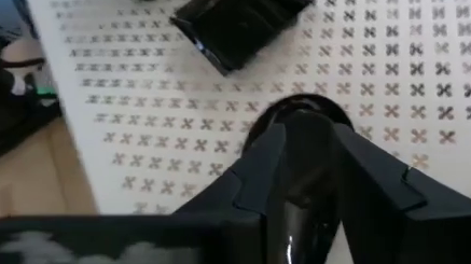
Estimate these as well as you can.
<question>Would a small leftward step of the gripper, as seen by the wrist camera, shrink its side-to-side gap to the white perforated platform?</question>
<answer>no</answer>
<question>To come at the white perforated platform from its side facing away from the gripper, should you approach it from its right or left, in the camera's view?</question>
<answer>right</answer>
